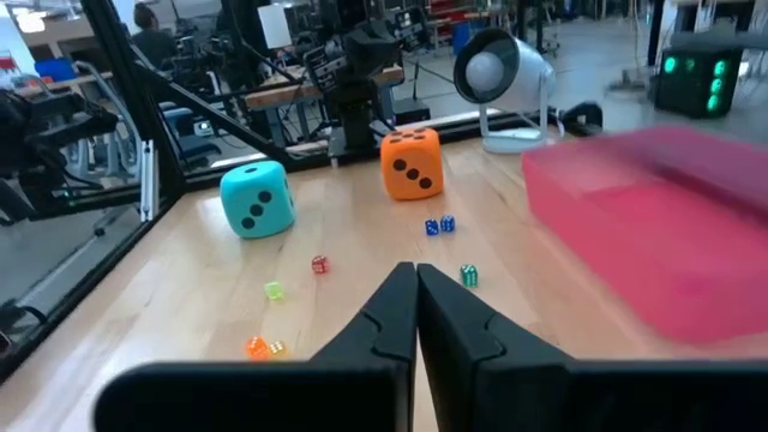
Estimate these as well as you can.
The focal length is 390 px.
**In gripper-forward terms, how far away is the pink tray @ 649,197 from the tips?
[A] 12.7 inches
[B] 8.0 inches**
[A]

**What is the current distance between the fingertips and the red die @ 318,262?
[A] 24.0 inches
[B] 6.6 inches
[C] 3.5 inches
[D] 12.6 inches**
[D]

**Operator check: the pink tray @ 649,197 left or right of TCP?
[A] left
[B] right**
[B]

**what's the forward distance to the orange die @ 412,161 from the fingertips along the gripper's pointing direction
[A] 27.6 inches
[B] 47.0 inches
[C] 16.3 inches**
[C]

